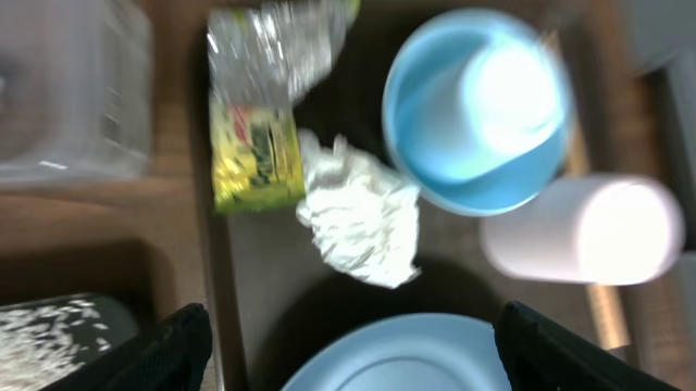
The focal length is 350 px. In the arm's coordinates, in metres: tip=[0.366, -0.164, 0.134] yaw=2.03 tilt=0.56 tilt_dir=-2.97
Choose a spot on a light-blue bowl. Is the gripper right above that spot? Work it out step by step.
Light-blue bowl: pixel (448, 38)
Where the gripper would land: (310, 262)
Gap right in the picture ≈ 0.079 m
Gap up in the picture ≈ 0.141 m
Picture right, in the arm's axes = (cos(yaw), sin(yaw)) = (cos(2.03), sin(2.03)) = (-0.443, 0.896)
Picture up, in the arm's axes = (-sin(yaw), cos(yaw)) = (-0.896, -0.443)
Move = gap right × picture right + gap up × picture up = 0.079 × (-0.443, 0.896) + 0.141 × (-0.896, -0.443) = (-0.161, 0.008) m
New position = tip + move = (0.366, -0.164) + (-0.161, 0.008) = (0.205, -0.156) m
Distance to move = √((-0.161)² + 0.008²) = 0.161 m
Lined up (within 0.02 m)? 0.161 ≥ 0.02, so no
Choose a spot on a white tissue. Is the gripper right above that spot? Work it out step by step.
White tissue: pixel (359, 207)
Where the gripper would land: (310, 262)
Gap right in the picture ≈ 0.025 m
Gap up in the picture ≈ 0.035 m
Picture right, in the arm's axes = (cos(yaw), sin(yaw)) = (cos(2.03), sin(2.03)) = (-0.443, 0.896)
Picture up, in the arm's axes = (-sin(yaw), cos(yaw)) = (-0.896, -0.443)
Move = gap right × picture right + gap up × picture up = 0.025 × (-0.443, 0.896) + 0.035 × (-0.896, -0.443) = (-0.042, 0.007) m
New position = tip + move = (0.366, -0.164) + (-0.042, 0.007) = (0.324, -0.157) m
Distance to move = √((-0.042)² + 0.007²) = 0.043 m
Lined up (within 0.02 m)? 0.043 ≥ 0.02, so no
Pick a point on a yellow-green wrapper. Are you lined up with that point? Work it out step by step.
Yellow-green wrapper: pixel (257, 159)
Where the gripper would land: (310, 262)
Gap right in the picture ≈ -0.035 m
Gap up in the picture ≈ 0.066 m
Picture right, in the arm's axes = (cos(yaw), sin(yaw)) = (cos(2.03), sin(2.03)) = (-0.443, 0.896)
Picture up, in the arm's axes = (-sin(yaw), cos(yaw)) = (-0.896, -0.443)
Move = gap right × picture right + gap up × picture up = -0.035 × (-0.443, 0.896) + 0.066 × (-0.896, -0.443) = (-0.044, -0.061) m
New position = tip + move = (0.366, -0.164) + (-0.044, -0.061) = (0.322, -0.225) m
Distance to move = √((-0.044)² + (-0.061)²) = 0.075 m
Lined up (within 0.02 m)? 0.075 ≥ 0.02, so no
